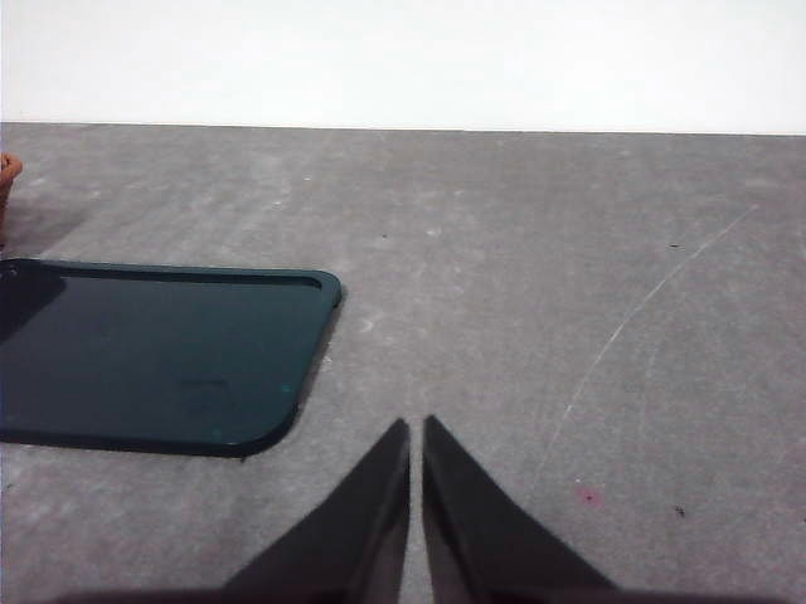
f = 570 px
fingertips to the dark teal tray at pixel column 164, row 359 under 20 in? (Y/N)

Y

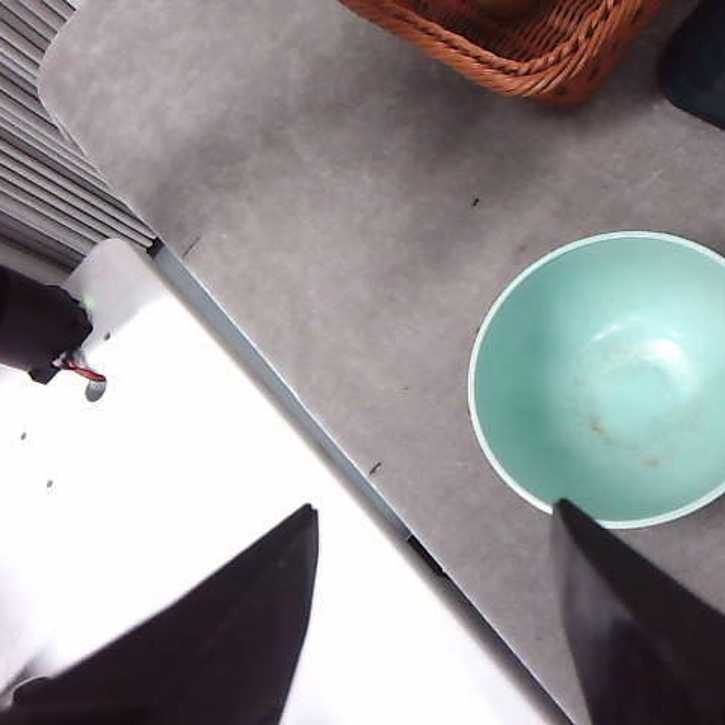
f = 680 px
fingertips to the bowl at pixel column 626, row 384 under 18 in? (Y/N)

Y

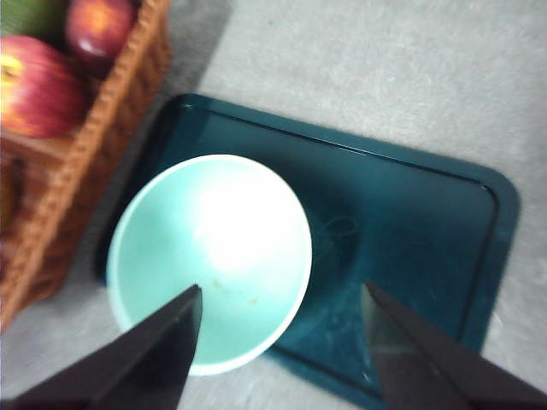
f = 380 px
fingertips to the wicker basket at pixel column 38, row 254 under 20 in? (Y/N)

Y

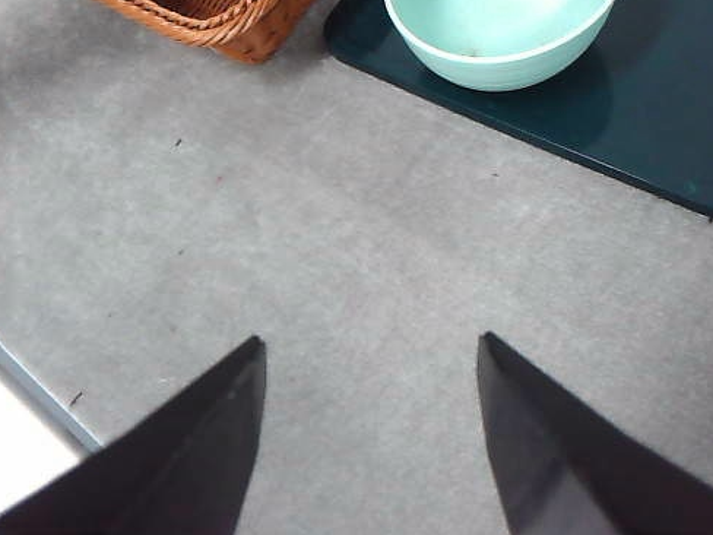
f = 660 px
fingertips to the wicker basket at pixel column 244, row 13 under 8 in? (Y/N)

N

